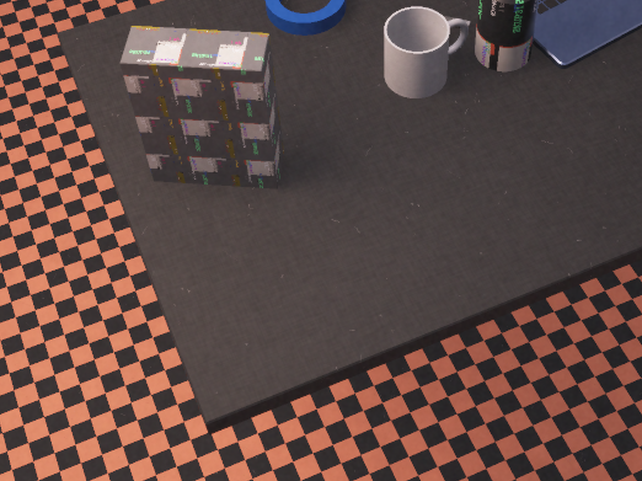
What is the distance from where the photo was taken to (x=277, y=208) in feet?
4.390

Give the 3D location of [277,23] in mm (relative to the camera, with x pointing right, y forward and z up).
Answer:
(-61, 1508, 301)

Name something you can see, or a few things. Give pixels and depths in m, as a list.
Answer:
- box [206, 105]: 1.237 m
- mug [418, 36]: 1.445 m

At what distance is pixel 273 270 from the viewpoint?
1288mm

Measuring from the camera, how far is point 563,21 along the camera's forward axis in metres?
1.479

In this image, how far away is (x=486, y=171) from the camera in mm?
1354

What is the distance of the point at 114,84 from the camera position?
146.8cm

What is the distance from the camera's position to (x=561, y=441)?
5.975ft

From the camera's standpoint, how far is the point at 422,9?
140.3cm

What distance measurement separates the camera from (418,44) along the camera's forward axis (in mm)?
1458
